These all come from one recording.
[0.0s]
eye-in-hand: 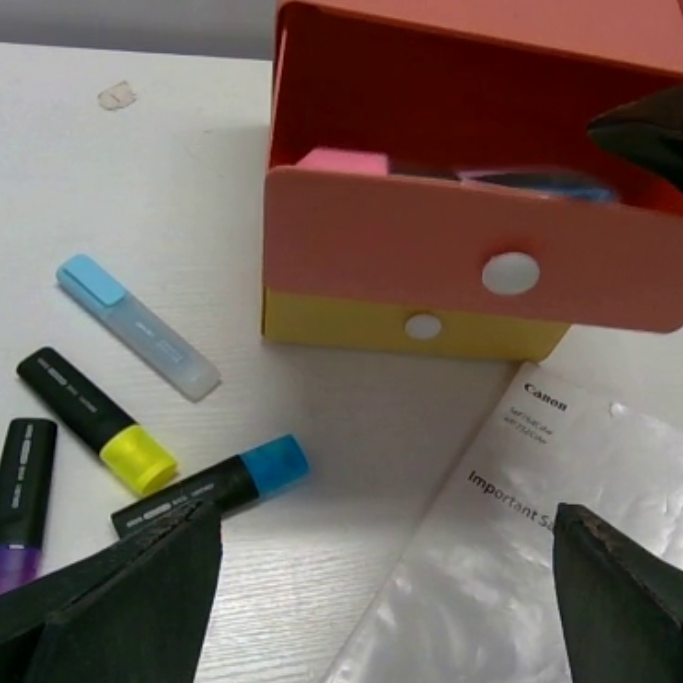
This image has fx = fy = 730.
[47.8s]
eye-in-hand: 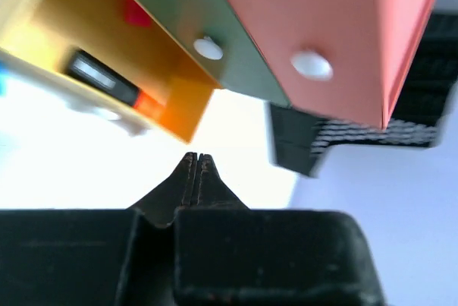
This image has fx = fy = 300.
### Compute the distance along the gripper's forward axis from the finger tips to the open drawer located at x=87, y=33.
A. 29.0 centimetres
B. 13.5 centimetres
B

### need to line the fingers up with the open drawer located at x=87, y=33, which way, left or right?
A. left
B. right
A

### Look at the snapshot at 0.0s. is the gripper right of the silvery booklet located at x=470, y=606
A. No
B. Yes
A

